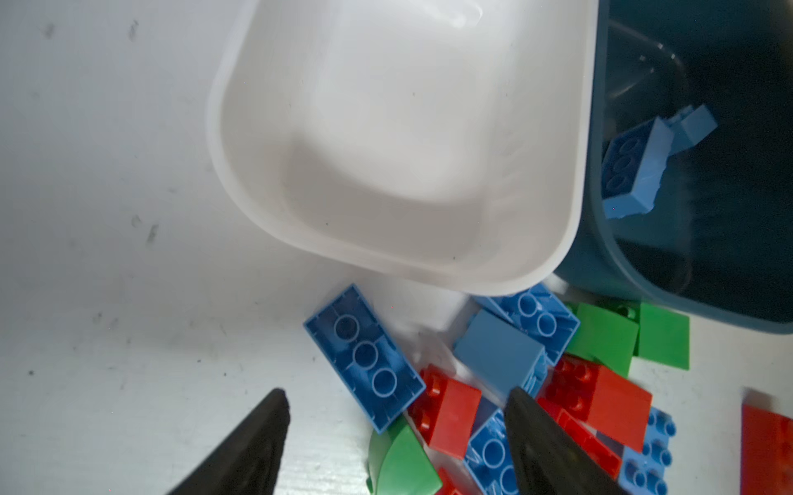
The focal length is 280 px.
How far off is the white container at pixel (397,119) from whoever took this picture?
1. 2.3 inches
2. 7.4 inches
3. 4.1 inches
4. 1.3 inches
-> 2.
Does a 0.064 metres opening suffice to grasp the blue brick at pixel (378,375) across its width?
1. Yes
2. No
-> 1.
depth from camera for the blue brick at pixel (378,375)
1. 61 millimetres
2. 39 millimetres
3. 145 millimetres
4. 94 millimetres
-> 3.
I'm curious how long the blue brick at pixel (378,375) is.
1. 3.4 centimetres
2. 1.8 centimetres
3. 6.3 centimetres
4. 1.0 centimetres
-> 3.
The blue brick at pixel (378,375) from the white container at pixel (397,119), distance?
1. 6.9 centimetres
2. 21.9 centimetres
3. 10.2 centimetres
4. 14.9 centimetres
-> 4.
